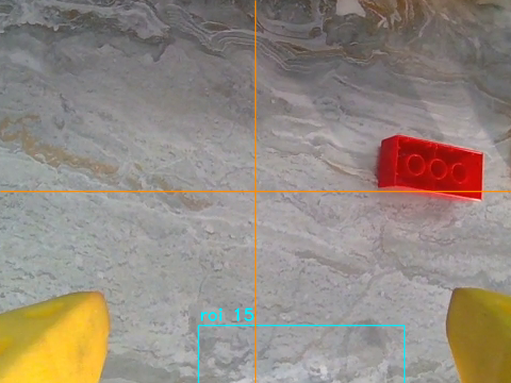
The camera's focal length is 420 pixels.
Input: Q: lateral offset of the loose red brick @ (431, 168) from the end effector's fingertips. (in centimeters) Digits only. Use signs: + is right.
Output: 9.7
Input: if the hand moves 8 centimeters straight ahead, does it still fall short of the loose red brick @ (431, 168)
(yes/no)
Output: Yes
